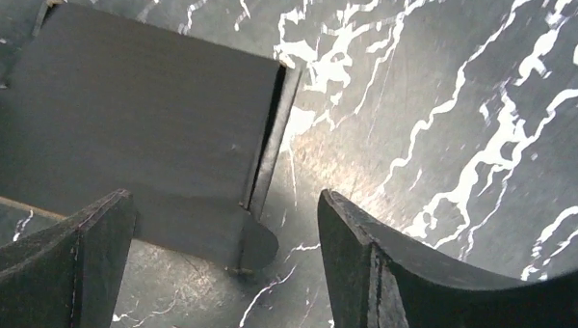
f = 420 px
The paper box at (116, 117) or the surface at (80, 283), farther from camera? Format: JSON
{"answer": "paper box at (116, 117)"}
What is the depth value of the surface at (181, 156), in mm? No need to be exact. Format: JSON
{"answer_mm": 218}
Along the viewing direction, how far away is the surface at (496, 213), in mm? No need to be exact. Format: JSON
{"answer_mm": 241}
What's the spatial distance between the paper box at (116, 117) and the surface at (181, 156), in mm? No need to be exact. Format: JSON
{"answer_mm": 42}
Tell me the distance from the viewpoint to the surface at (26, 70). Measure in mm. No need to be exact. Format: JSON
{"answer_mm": 214}
